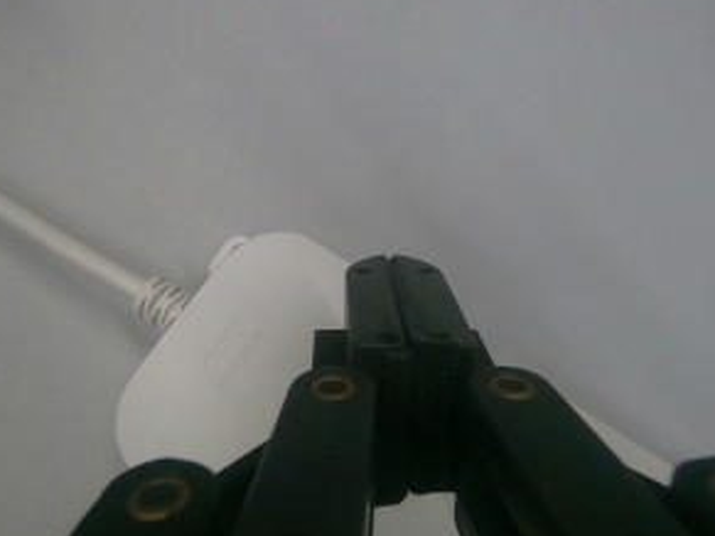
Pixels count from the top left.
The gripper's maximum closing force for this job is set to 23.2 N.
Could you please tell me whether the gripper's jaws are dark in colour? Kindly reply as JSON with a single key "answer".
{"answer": "yes"}
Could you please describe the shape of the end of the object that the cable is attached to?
It is a broad, flat end with rounded corners.
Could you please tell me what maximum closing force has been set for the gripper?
23.2 N
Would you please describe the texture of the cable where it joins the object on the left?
It has a ribbed, spiral-like texture there.
For the white plastic power strip located at (x=219, y=350) and the surface at (x=605, y=384), whose distance to the camera is larger?
Farther: the surface at (x=605, y=384)
